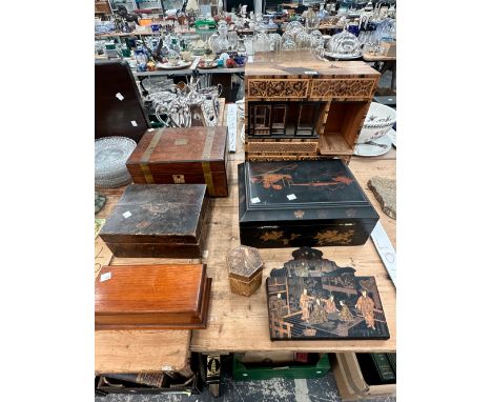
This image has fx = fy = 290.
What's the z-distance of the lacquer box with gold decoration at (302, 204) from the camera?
755 mm
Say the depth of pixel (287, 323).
616 mm
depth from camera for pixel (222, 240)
793 mm
